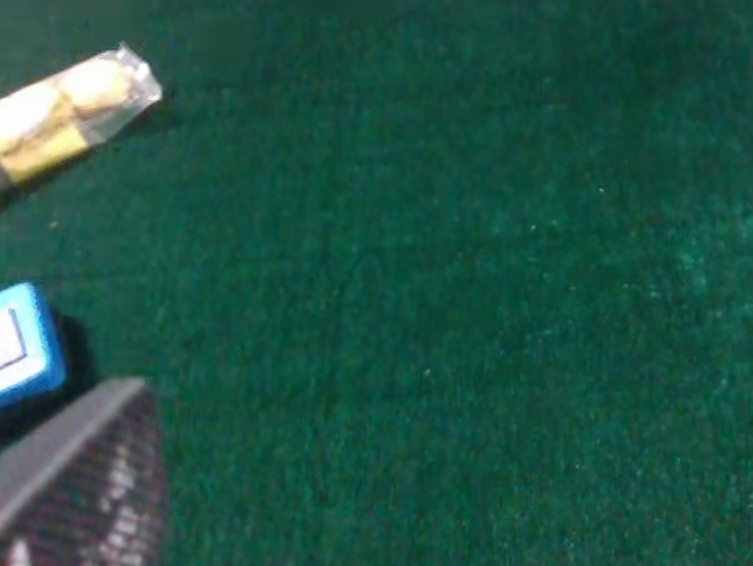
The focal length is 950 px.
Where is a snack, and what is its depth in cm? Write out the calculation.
Location: (66, 114)
Edges: (47, 78), (85, 151)
Size in pixels = sqrt((85 - 47)**2 + (151 - 78)**2) = 82 px
Physical size ~ 4.8 cm
Distance from the camera = focal length * physical size / size in pixels = 950 * 4.8 / 82 = 55.6 cm
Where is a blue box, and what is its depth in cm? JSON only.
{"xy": [19, 349], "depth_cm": 42.5}
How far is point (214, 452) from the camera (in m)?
0.413
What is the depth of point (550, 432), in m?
0.405
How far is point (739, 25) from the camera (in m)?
0.562
